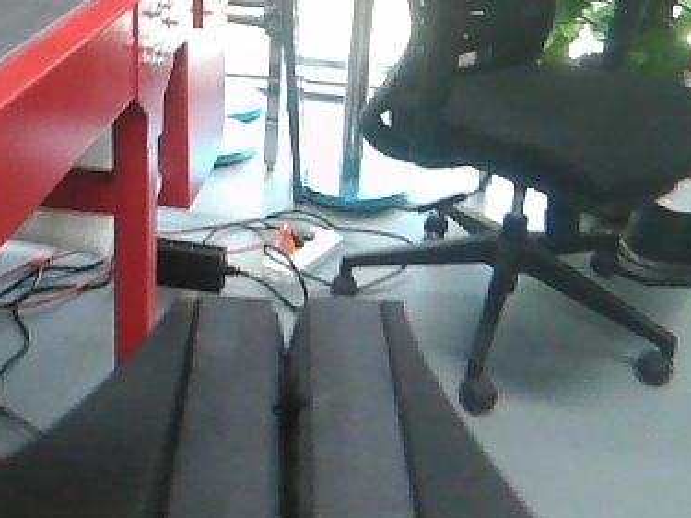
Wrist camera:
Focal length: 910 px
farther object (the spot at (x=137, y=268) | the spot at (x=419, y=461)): the spot at (x=137, y=268)
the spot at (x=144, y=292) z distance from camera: 101.9cm
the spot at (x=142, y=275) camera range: 100.5cm
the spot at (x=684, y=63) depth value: 192.6cm
